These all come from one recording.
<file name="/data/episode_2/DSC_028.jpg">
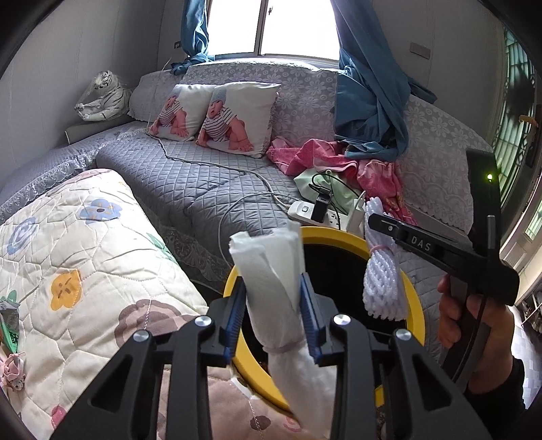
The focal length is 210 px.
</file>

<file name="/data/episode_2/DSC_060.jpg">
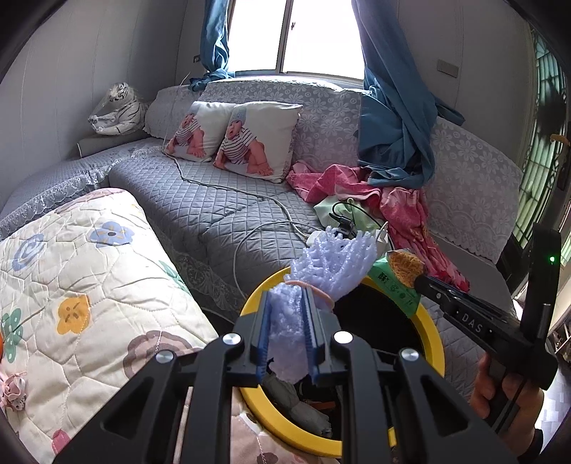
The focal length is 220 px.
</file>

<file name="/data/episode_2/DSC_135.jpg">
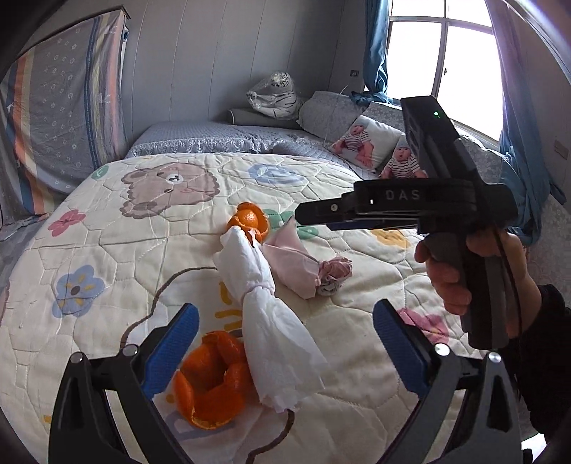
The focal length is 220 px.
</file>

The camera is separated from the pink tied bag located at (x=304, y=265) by 8.5 in.
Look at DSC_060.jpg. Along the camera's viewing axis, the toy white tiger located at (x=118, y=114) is 50.0 in out.
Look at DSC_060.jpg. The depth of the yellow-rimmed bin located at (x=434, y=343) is 9.1 in.
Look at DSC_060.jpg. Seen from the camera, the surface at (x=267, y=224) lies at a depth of 23.0 in.
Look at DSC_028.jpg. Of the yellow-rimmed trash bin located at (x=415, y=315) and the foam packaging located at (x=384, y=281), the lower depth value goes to the foam packaging.
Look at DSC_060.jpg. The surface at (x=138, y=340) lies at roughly 6.2 in from the camera.
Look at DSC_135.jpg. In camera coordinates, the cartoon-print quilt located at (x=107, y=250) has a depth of 8.3 in.
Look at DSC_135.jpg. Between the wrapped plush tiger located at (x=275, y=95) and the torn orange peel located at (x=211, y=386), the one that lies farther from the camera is the wrapped plush tiger.
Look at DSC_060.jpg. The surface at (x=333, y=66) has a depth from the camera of 45.6 in.
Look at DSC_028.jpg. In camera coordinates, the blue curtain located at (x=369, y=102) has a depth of 25.2 in.
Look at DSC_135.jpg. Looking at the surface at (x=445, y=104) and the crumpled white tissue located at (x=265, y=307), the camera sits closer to the crumpled white tissue located at (x=265, y=307).
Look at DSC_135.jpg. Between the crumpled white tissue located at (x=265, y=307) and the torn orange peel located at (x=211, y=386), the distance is 2.6 in.
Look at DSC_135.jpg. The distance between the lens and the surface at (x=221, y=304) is 7.6 in.
